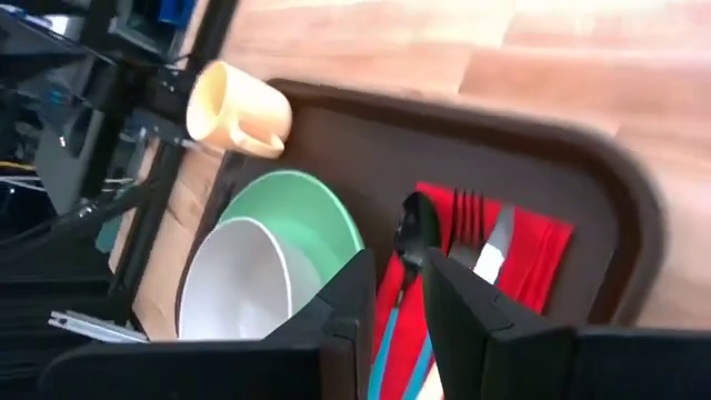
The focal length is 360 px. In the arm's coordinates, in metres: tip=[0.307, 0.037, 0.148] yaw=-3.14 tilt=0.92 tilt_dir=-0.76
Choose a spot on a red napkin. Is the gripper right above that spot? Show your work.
Red napkin: pixel (541, 233)
Spot straight below the gripper: (553, 272)
Error right in the image ≈ -0.004 m
Error up in the image ≈ 0.023 m
Image right, in the arm's axes = (cos(yaw), sin(yaw)) = (cos(-3.14), sin(-3.14)) = (-1.000, -0.002)
Image up, in the arm's axes = (-sin(yaw), cos(yaw)) = (0.002, -1.000)
Move = error right × image right + error up × image up = -0.004 × (-1.000, -0.002) + 0.023 × (0.002, -1.000) = (0.004, -0.023) m
Goal = tip + move = (0.307, 0.037) + (0.004, -0.023) = (0.311, 0.014) m
Distance to move = √(0.004² + (-0.023)²) = 0.023 m
Lined up (within 0.02 m)? 0.023 ≥ 0.02, so no
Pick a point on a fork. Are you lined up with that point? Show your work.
Fork: pixel (468, 203)
Spot straight below the gripper: (553, 272)
Error right in the image ≈ -0.052 m
Error up in the image ≈ 0.049 m
Image right, in the arm's axes = (cos(yaw), sin(yaw)) = (cos(-3.14), sin(-3.14)) = (-1.000, -0.002)
Image up, in the arm's axes = (-sin(yaw), cos(yaw)) = (0.002, -1.000)
Move = error right × image right + error up × image up = -0.052 × (-1.000, -0.002) + 0.049 × (0.002, -1.000) = (0.052, -0.049) m
Goal = tip + move = (0.307, 0.037) + (0.052, -0.049) = (0.359, -0.012) m
Distance to move = √(0.052² + (-0.049)²) = 0.071 m
Lined up (within 0.02 m)? 0.071 ≥ 0.02, so no
